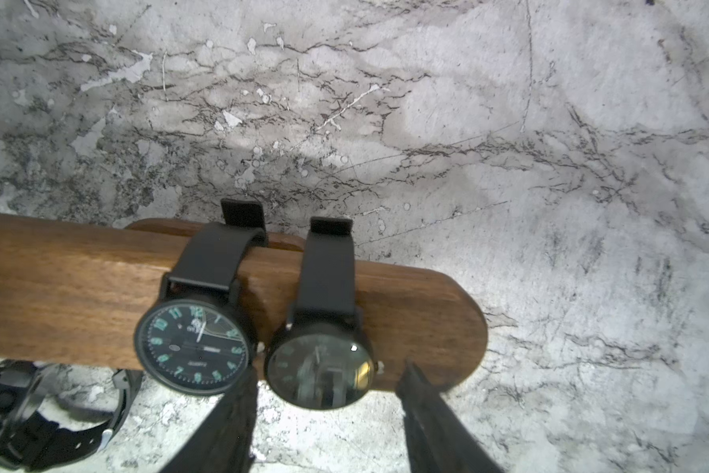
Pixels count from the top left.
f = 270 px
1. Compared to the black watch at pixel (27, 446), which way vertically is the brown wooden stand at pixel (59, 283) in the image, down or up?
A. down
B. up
B.
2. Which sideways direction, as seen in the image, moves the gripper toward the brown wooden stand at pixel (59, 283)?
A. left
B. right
A.
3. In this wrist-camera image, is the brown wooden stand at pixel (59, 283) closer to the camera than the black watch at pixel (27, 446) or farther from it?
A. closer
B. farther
A.
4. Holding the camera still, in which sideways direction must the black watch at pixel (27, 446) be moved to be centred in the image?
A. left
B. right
B.
